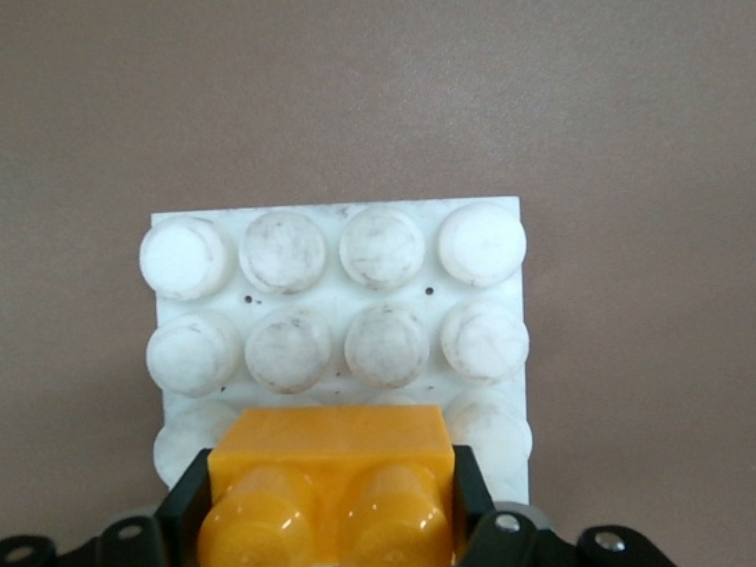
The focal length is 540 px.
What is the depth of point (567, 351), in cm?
19.7
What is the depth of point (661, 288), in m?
0.194
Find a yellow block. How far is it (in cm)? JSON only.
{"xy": [321, 486], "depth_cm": 13.2}
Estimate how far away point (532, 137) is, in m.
0.192
